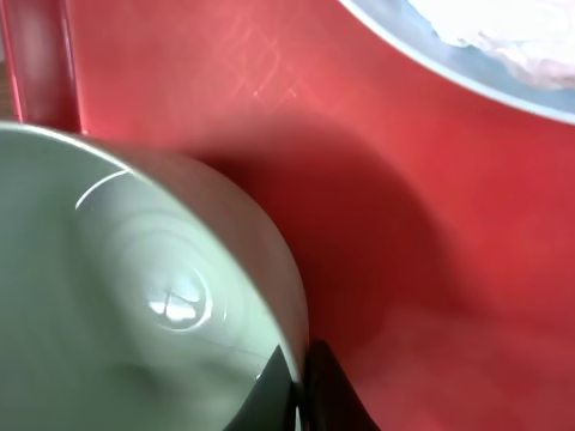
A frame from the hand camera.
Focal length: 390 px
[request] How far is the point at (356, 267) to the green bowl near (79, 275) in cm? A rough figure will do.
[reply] 9 centimetres.
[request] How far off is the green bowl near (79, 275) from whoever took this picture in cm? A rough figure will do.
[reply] 13 centimetres.
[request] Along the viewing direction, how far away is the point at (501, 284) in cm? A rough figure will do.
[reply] 9 centimetres.
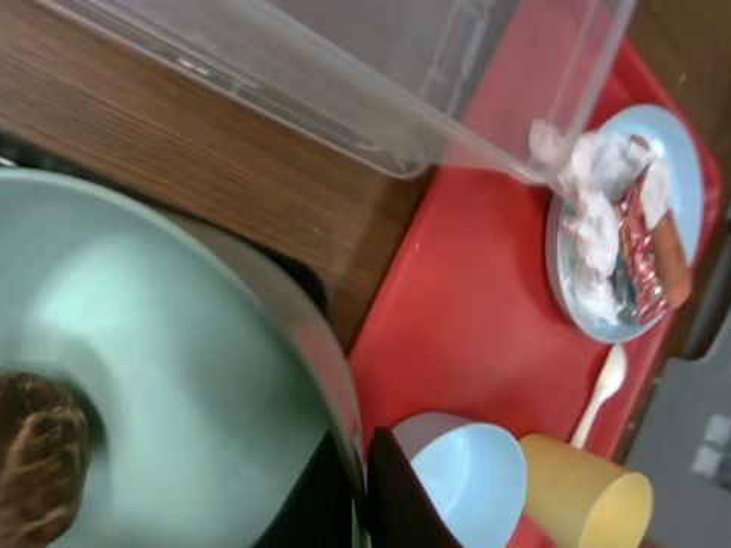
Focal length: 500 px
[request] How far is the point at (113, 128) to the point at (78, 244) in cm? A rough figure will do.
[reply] 11 centimetres.
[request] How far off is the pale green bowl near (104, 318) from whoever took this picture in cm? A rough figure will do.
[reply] 14 centimetres.
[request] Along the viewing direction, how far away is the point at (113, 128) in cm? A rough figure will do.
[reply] 22 centimetres.
